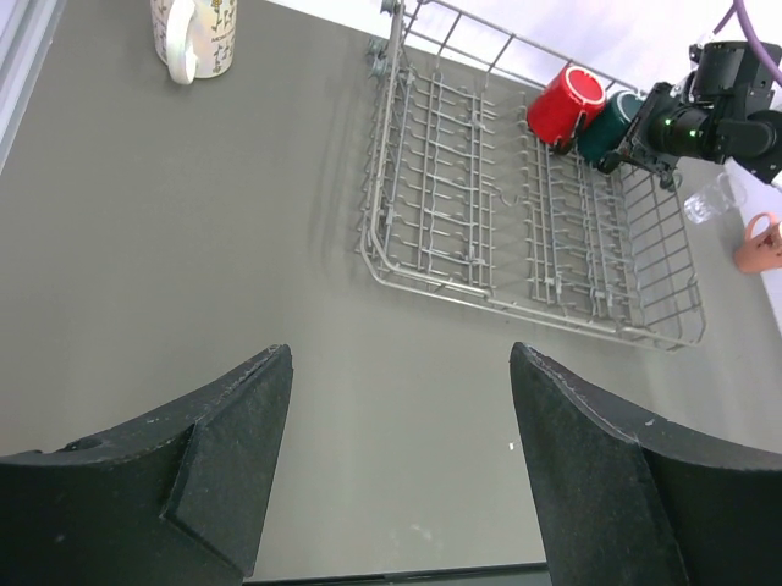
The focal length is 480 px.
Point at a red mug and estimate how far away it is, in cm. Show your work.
Pixel: (574, 94)
Edges: (547, 87), (585, 126)
Size in the image = sqrt((585 - 547)^2 + (126 - 87)^2) = 54 px
Physical size ≈ 8.2 cm
Distance = focal length * physical size / size in the image = 480 * 8.2 / 54 = 72.9 cm
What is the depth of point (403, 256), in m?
0.577
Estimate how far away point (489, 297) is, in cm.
57.2
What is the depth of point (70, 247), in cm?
45.2
